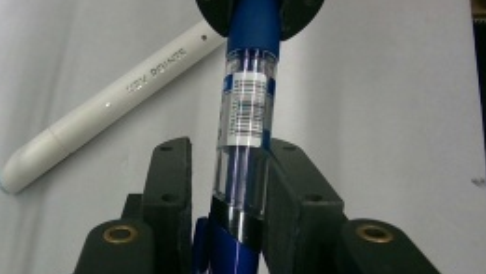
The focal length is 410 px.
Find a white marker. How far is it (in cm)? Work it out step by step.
Position in the image: (75, 129)
Opposite edges: (97, 94), (116, 119)
Size in the image = sqrt((116 - 97)^2 + (119 - 94)^2) = 31 px
Physical size: about 1.2 cm
Distance from the camera = focal length * physical size / size in the image = 410 * 1.2 / 31 = 15.9 cm
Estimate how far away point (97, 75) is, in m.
0.173
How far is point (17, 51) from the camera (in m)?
0.178
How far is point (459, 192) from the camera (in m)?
0.152
